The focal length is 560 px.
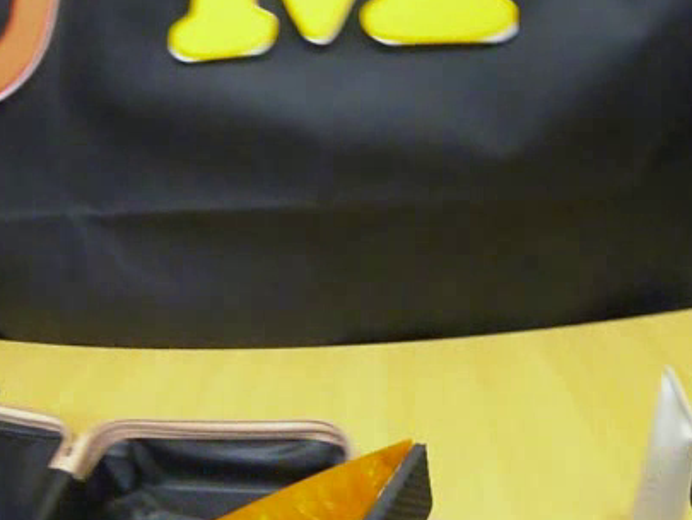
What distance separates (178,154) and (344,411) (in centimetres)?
32.0

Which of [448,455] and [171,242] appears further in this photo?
[171,242]

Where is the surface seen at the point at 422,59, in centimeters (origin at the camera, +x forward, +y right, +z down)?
(46.5, 6.0, -20.7)

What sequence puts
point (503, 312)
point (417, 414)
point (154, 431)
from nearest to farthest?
point (154, 431), point (417, 414), point (503, 312)

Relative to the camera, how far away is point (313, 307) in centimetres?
58.2

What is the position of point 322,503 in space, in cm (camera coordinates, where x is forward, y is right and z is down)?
(11.7, -1.1, 6.3)

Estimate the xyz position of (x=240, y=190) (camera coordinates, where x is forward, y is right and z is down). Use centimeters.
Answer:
(53.9, -11.0, -7.4)

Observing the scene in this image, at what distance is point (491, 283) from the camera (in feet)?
1.80

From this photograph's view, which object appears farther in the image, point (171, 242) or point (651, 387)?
point (171, 242)

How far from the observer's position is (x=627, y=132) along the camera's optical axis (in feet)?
1.50

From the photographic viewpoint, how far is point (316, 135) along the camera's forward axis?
1.656ft

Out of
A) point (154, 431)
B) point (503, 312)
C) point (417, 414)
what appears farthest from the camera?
point (503, 312)

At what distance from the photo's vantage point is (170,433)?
38.9 cm

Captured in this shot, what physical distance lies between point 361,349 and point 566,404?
0.23 metres

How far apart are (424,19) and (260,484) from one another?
459 mm

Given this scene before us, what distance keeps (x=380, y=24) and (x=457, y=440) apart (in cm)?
41.5

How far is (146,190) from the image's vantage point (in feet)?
1.81

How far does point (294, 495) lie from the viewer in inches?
4.76

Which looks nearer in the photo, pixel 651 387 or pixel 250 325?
pixel 651 387

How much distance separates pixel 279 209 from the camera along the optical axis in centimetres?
54.1

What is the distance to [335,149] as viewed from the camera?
507 mm

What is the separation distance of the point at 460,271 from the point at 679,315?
0.884 feet

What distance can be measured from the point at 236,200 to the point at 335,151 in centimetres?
11.8
